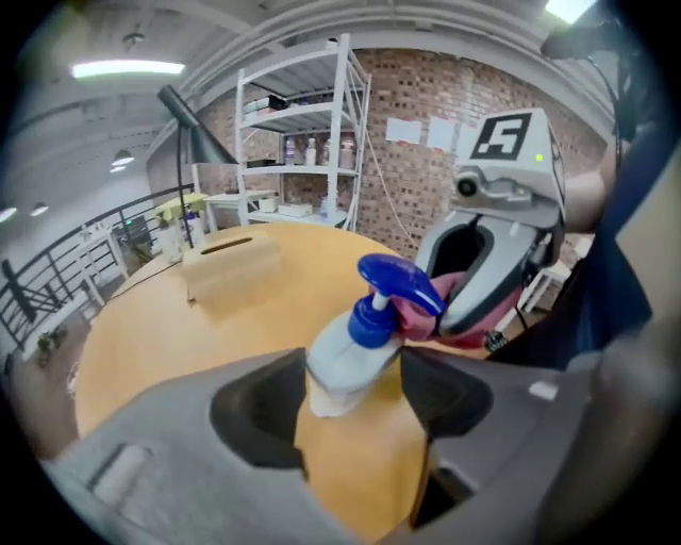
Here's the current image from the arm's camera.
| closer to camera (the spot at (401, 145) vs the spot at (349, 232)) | spot at (349, 232) |
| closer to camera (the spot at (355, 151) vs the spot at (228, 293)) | spot at (228, 293) |
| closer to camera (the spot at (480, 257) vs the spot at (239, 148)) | spot at (480, 257) |
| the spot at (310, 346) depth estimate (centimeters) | 24 |
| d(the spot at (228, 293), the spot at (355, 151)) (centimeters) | 149 |
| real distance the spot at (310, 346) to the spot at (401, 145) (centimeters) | 159 |
